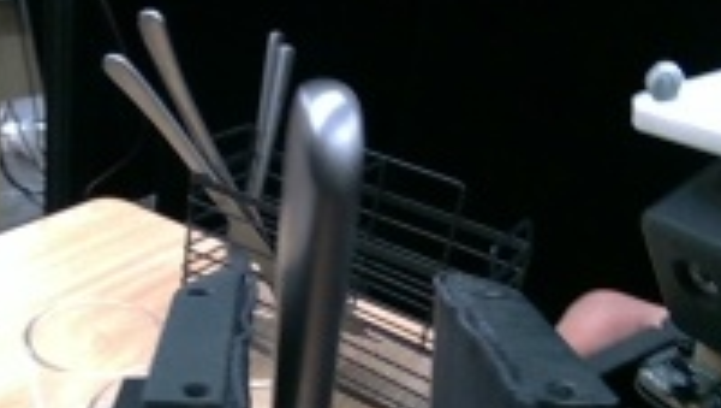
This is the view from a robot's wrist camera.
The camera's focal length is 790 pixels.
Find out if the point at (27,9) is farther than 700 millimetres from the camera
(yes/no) yes
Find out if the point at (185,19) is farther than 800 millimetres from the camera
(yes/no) yes
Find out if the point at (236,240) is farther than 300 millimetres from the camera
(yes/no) yes
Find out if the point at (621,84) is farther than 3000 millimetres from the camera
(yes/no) no
